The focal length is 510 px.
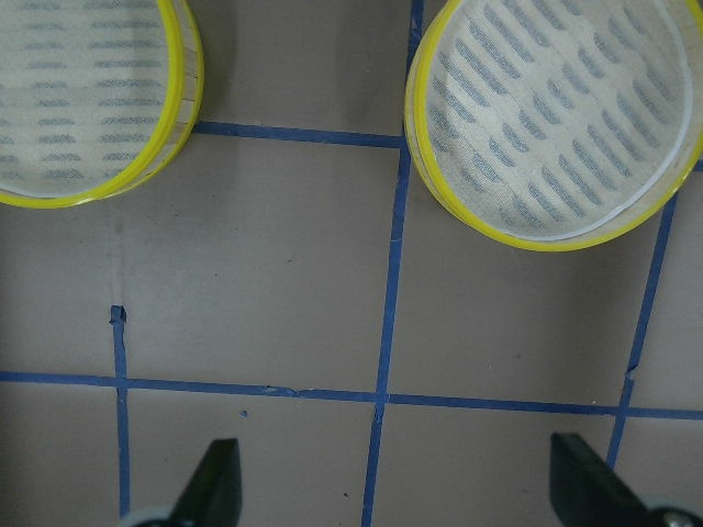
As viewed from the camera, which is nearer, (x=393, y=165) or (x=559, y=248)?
(x=559, y=248)

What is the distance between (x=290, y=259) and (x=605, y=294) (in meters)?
0.287

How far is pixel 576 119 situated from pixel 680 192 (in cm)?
12.8

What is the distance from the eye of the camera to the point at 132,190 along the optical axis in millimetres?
434

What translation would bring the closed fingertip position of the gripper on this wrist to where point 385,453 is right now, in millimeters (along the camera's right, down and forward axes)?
(19, 129, 339)

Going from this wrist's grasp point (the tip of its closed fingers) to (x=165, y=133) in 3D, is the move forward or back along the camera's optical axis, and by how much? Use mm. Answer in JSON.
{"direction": "forward", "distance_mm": 205}

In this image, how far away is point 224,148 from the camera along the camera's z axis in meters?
0.427

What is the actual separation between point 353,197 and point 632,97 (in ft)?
0.770

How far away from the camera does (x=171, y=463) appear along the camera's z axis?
49.9 centimetres

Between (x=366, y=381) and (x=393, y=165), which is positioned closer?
(x=393, y=165)

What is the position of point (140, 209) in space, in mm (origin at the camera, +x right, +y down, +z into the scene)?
(-183, -47, 438)

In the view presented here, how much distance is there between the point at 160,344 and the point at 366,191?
0.234m

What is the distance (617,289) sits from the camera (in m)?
0.464

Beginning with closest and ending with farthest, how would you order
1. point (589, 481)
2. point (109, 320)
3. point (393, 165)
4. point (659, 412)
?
point (589, 481) → point (393, 165) → point (109, 320) → point (659, 412)

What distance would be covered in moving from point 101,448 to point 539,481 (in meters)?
0.432

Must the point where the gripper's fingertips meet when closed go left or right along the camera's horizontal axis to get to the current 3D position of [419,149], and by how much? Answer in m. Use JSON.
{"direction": "right", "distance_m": 0.037}

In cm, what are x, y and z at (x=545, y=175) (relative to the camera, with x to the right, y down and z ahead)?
(15.5, -7.2, 41.4)

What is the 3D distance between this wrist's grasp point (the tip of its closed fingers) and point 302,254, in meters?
0.303

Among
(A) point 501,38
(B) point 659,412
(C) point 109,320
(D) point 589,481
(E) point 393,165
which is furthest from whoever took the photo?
(B) point 659,412

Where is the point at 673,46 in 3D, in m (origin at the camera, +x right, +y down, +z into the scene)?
(0.243, -0.165, 0.385)

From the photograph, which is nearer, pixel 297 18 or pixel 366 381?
pixel 297 18

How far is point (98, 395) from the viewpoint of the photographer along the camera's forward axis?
48.0 cm

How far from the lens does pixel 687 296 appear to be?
466mm

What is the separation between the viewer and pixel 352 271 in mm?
455

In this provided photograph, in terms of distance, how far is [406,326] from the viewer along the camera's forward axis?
1.536 feet

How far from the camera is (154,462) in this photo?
498mm

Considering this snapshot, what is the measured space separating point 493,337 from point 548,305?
0.057 m
